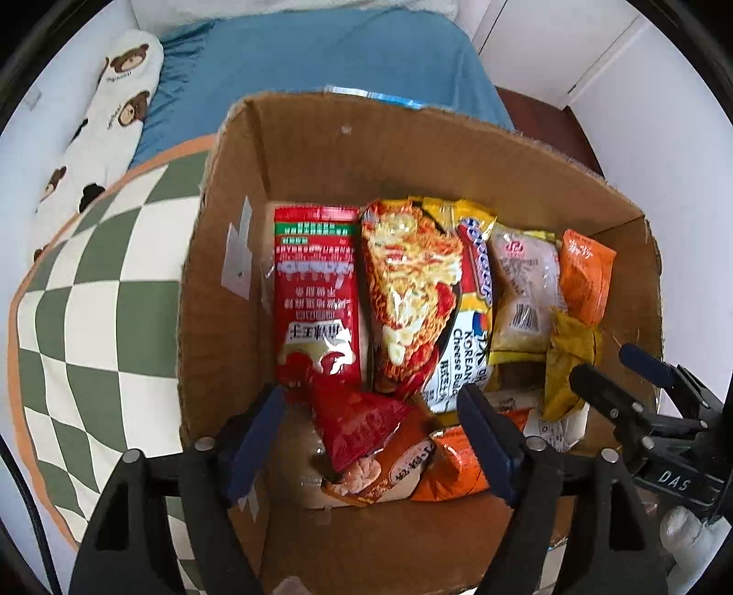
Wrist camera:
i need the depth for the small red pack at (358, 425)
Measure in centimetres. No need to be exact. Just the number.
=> 14
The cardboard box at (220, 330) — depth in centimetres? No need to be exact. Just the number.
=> 11
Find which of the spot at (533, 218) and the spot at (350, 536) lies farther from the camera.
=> spot at (533, 218)
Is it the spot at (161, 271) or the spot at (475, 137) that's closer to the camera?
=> spot at (475, 137)
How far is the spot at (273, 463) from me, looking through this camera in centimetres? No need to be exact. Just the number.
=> 17
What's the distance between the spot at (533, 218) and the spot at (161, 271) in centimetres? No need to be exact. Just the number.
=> 29
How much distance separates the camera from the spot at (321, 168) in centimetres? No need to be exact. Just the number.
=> 14
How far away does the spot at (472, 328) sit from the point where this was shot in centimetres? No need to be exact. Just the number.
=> 17
